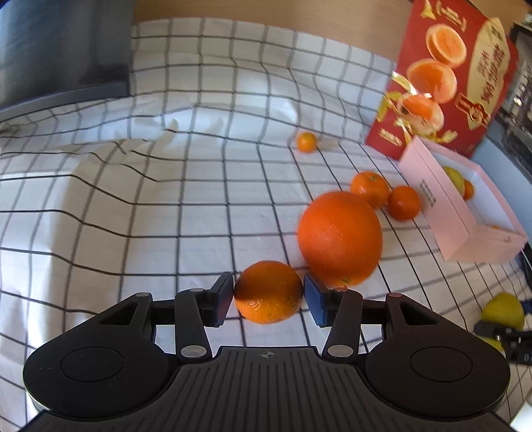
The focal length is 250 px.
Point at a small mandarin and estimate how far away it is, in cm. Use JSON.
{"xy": [268, 291], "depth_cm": 12.8}
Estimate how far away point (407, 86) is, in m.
0.311
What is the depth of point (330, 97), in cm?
36.4
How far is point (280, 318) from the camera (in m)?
0.132
